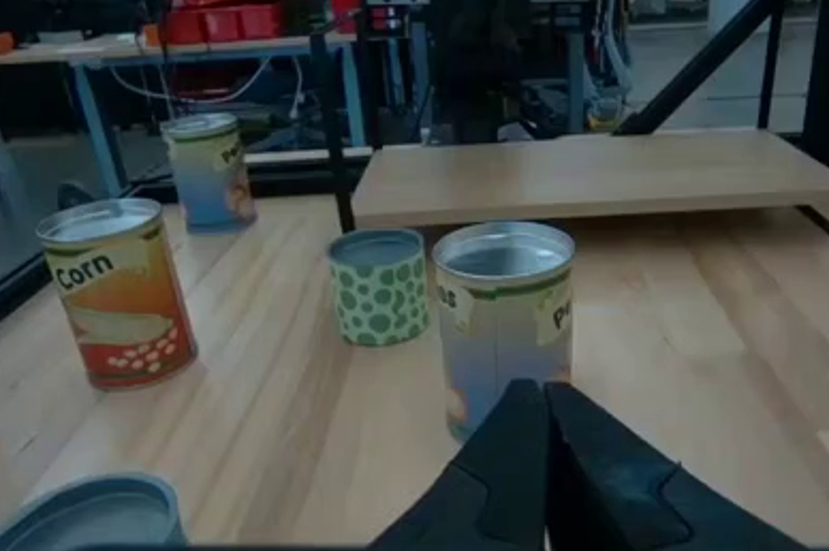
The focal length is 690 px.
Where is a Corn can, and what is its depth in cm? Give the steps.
Position in the image: (118, 293)
Edges: (95, 203), (140, 384)
Size in pixels = √((140 − 95)² + (384 − 203)²) = 187 px
Real size ≈ 11.4 cm
Depth = focal length × real size ÷ size in pixels = 690 × 11.4 ÷ 187 = 42.1 cm
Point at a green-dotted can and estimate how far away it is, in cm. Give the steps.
Position in the image: (377, 285)
Edges: (375, 232), (384, 345)
Size in pixels = √((384 − 375)² + (345 − 232)²) = 113 px
Real size ≈ 7.9 cm
Depth = focal length × real size ÷ size in pixels = 690 × 7.9 ÷ 113 = 48.2 cm
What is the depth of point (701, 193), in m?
0.552
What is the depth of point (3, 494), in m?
0.347
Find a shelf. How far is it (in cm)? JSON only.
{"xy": [592, 180], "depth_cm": 59.5}
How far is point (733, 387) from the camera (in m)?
0.396
